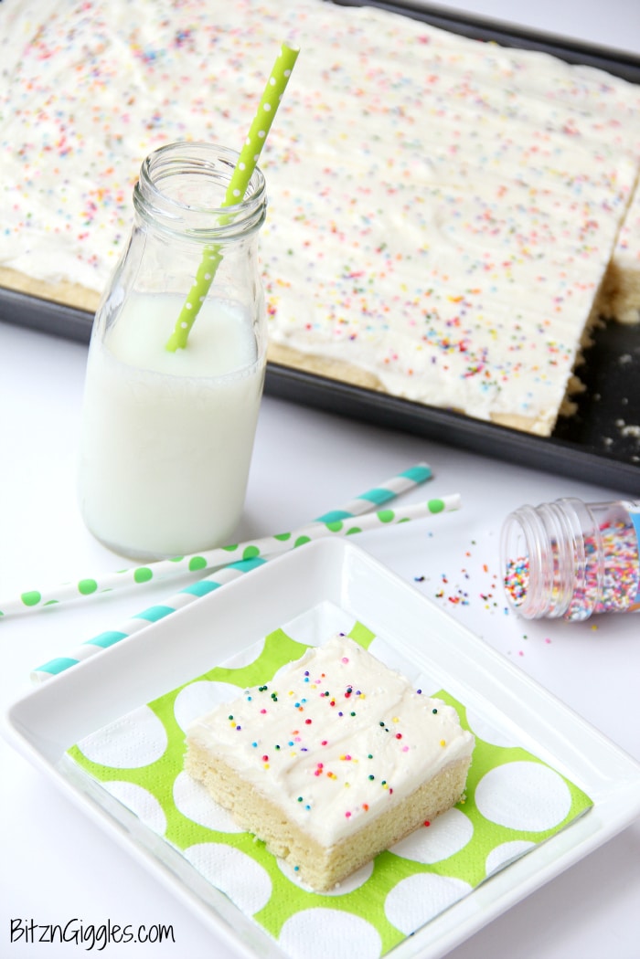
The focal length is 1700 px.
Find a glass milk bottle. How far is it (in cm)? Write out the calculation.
Pixel: (168, 387)
Edge pixels: (151, 557), (206, 142)
Apparent size = sqrt((206 - 151)^2 + (557 - 142)^2) = 419 px
Physical size ≈ 13.9 cm
Distance from the camera = focal length * physical size / apparent size = 1700 * 13.9 / 419 = 56.4 cm
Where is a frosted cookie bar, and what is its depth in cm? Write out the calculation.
Pixel: (332, 759)
Edge pixels: (186, 764), (470, 755)
Apparent size = sqrt((470 - 186)^2 + (764 - 755)^2) = 284 px
Physical size ≈ 8.4 cm
Distance from the camera = focal length * physical size / apparent size = 1700 * 8.4 / 284 = 50.3 cm
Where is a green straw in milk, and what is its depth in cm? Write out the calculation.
Pixel: (236, 190)
Edge pixels: (173, 351), (291, 49)
Apparent size = sqrt((291 - 173)^2 + (351 - 49)^2) = 324 px
Physical size ≈ 10.0 cm
Distance from the camera = focal length * physical size / apparent size = 1700 * 10.0 / 324 = 52.5 cm
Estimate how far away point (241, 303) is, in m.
0.570
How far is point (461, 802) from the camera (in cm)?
51.9
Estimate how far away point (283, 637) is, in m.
0.567
